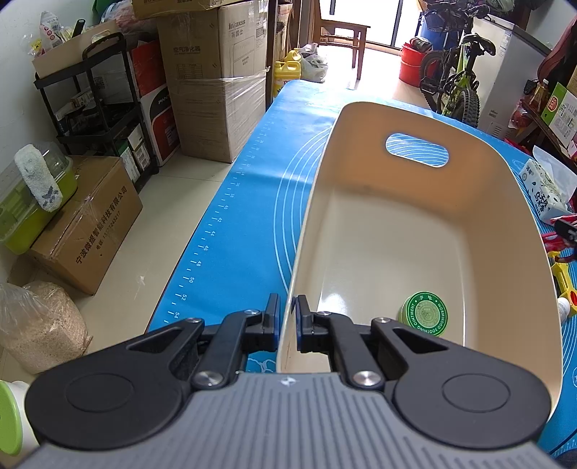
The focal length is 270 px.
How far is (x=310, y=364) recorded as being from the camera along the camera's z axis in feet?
0.685

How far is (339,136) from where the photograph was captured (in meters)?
0.260

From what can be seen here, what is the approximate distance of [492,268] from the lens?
22.1 cm

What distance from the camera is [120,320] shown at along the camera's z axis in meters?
0.639

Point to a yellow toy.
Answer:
[564, 277]

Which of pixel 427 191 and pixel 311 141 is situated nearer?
pixel 427 191

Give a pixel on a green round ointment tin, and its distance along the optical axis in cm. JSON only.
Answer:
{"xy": [426, 314], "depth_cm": 21.9}

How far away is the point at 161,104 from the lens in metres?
0.853

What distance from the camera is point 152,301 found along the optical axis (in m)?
0.685

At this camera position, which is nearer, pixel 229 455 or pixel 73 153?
pixel 229 455

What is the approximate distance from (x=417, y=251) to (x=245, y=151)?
0.267m

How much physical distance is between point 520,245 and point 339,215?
0.205 meters

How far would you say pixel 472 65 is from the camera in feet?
2.215

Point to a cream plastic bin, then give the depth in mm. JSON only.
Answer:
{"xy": [396, 224], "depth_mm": 305}

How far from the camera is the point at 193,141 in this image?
994 millimetres

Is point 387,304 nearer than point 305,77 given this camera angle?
Yes

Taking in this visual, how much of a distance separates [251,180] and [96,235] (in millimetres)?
624

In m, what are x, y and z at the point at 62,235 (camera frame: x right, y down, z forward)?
(-0.608, -0.001, 0.529)

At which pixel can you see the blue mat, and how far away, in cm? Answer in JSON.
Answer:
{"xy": [252, 201], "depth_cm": 31.5}

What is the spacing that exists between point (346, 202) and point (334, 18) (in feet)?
5.922

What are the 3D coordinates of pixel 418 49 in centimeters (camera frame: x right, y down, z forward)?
(96.7, -140.7, 150.0)
